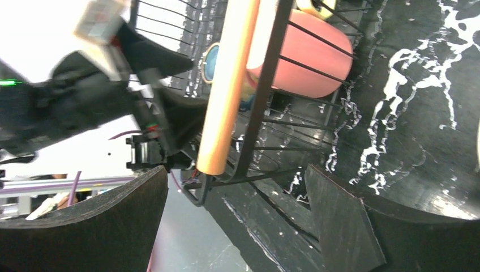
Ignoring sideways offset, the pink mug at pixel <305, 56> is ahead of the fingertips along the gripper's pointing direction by 11.7 cm.
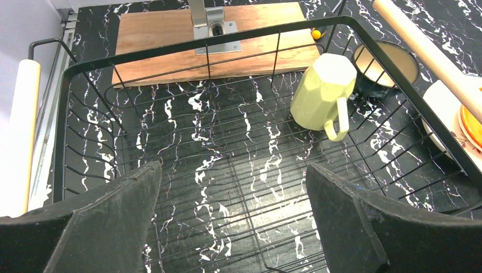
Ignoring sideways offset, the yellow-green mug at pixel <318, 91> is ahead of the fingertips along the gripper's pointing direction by 19.9 cm.
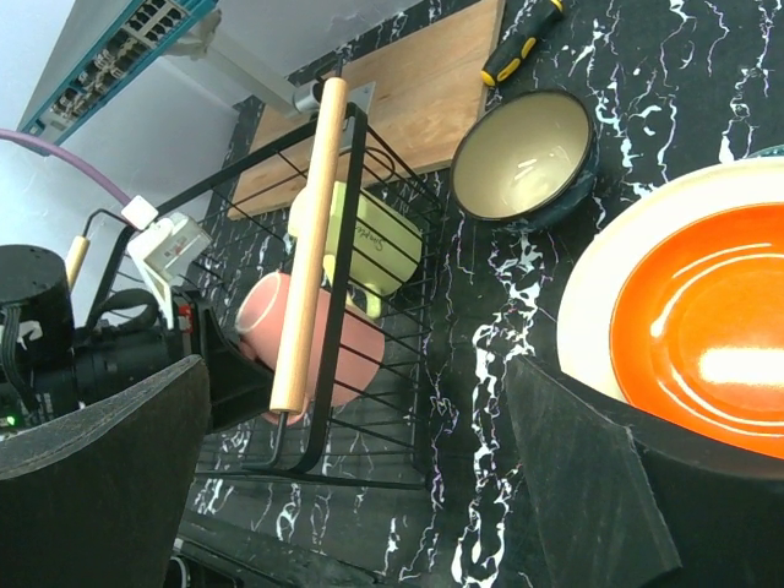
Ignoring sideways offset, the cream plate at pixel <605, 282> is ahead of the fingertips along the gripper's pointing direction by 16.3 cm.
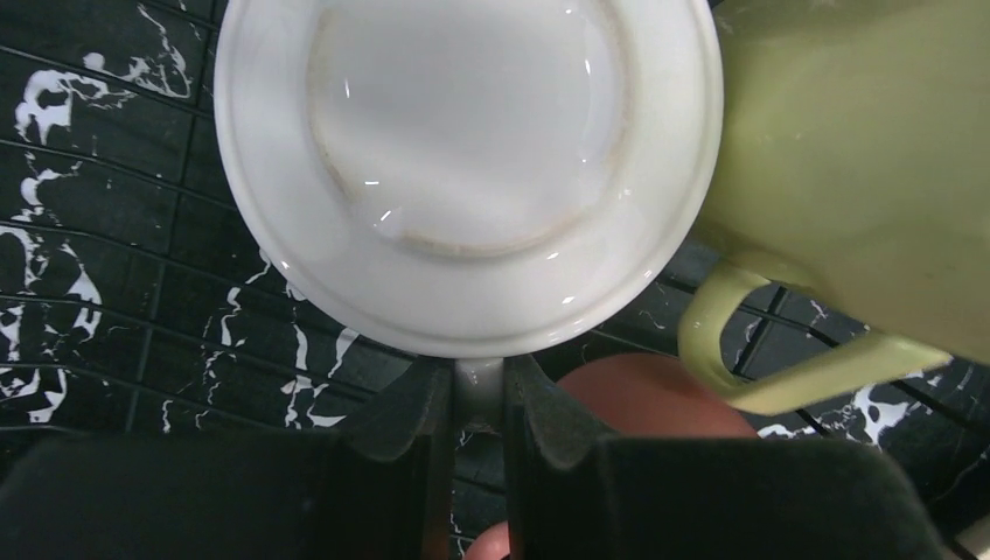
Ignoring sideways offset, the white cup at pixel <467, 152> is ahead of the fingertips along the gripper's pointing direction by 1.3 cm.
